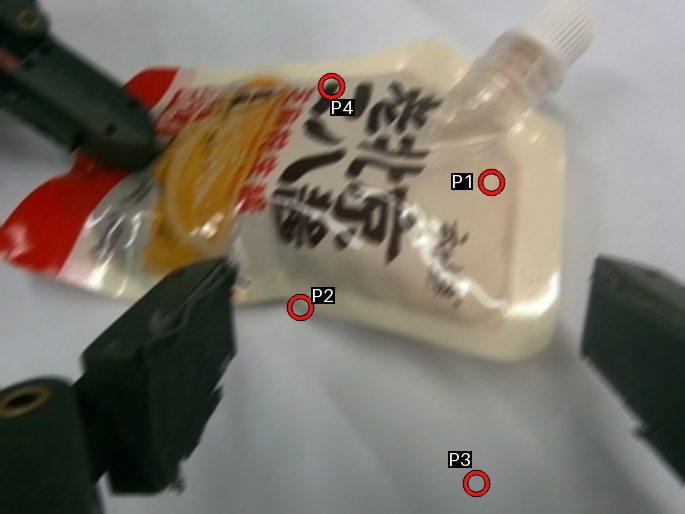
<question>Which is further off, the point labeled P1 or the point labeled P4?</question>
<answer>The point labeled P4</answer>
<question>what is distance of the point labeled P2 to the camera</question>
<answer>0.131 m</answer>
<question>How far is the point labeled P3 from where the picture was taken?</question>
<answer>0.106 m</answer>
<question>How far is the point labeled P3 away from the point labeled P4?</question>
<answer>0.111 m</answer>
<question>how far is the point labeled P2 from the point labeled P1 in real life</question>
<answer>0.061 m</answer>
